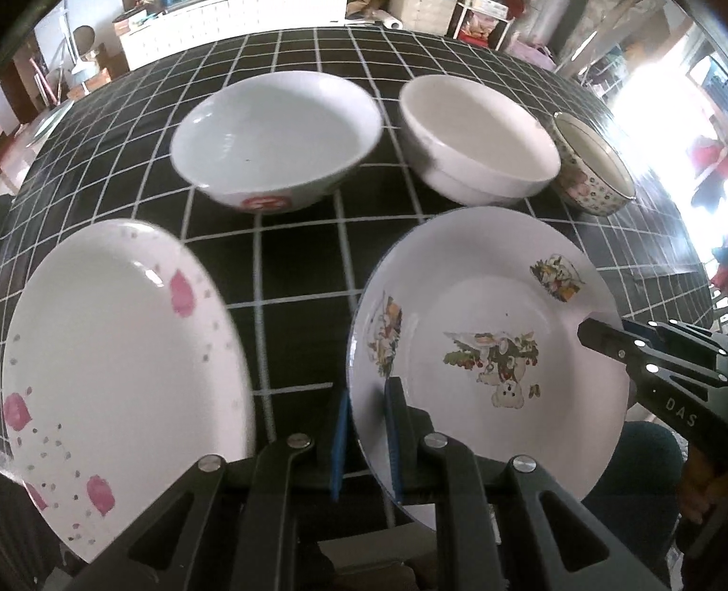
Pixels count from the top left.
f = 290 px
depth reading for the plain white bowl at pixel (480, 138)	7.4in.
depth at the white grid at pixel (290, 275)	6.2in.
estimated depth of the spot at (324, 147)	6.7in.
depth of the spot at (430, 210)	7.3in.
distance from the white grid at pixel (290, 275) to the plain white bowl at pixel (480, 138)	6.8in.
further back: the spot at (218, 459) or the spot at (431, 541)	The spot at (431, 541).
